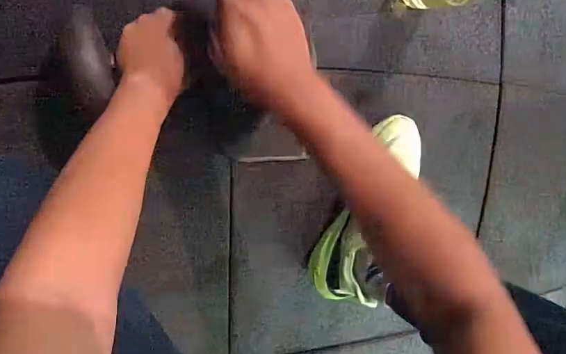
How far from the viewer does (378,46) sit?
2.042 feet

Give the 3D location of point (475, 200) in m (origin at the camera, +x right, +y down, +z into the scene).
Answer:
(0.372, 0.039, 0.767)

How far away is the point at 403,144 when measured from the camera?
61.5 centimetres

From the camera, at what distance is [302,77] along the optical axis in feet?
1.212

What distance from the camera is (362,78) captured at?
632 millimetres

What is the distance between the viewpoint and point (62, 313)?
0.683ft

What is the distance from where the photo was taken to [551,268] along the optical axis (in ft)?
3.044

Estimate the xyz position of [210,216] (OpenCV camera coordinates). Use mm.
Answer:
(-105, 58, 623)

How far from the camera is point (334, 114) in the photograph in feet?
1.192

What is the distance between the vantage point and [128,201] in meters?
0.315

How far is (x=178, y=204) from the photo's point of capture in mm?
602

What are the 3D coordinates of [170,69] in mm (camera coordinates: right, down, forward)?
(-114, -113, 427)
